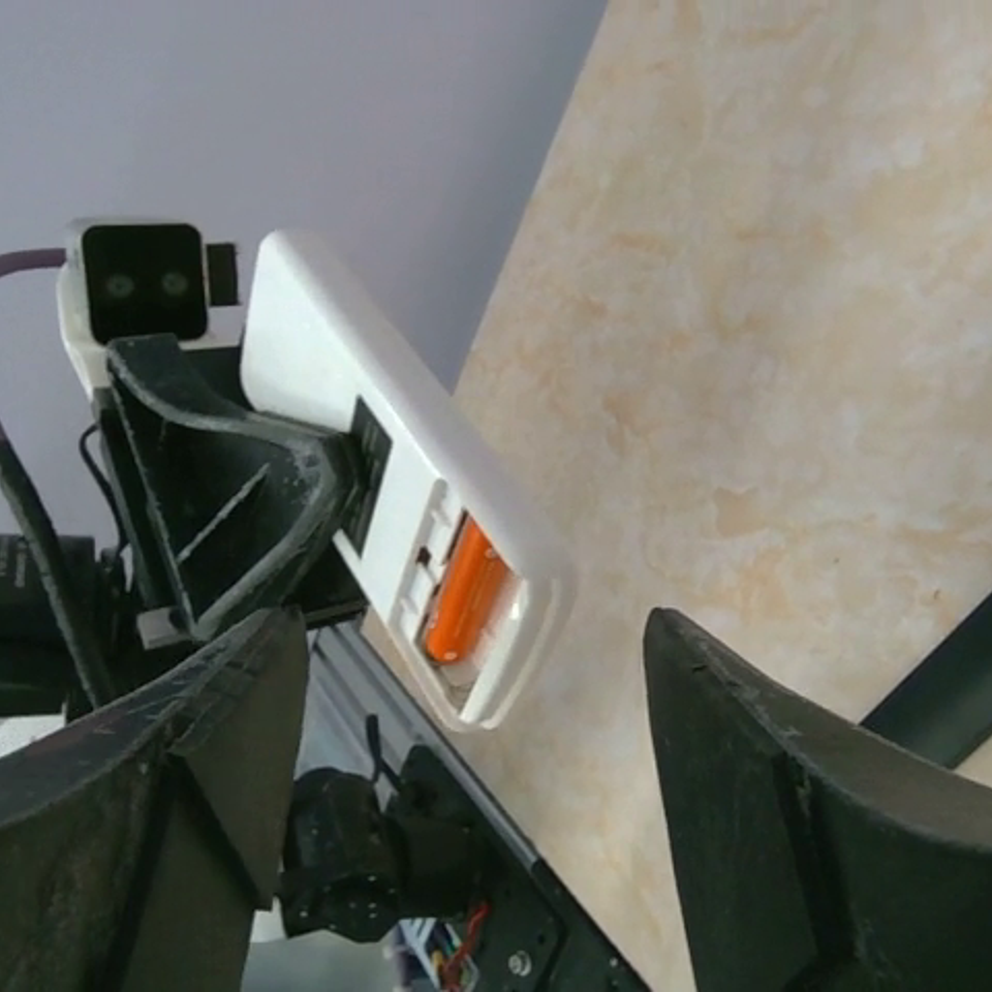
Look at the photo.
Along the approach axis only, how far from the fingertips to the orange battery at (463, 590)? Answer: 2.5 cm more.
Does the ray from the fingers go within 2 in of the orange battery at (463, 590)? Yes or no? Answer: Yes
